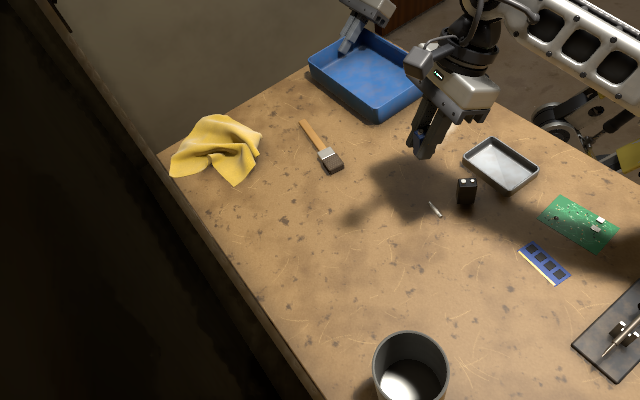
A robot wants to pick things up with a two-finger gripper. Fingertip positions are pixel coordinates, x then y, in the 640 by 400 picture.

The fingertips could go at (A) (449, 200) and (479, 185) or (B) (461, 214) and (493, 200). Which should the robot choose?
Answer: A

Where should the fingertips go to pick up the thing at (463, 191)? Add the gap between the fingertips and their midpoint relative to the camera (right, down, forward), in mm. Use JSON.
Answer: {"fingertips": [[450, 188], [481, 200]], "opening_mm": 50, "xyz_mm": [223, -9, 668]}

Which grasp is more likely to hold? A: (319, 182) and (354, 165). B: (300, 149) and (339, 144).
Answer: B

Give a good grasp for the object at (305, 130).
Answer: [[304, 158], [337, 143]]

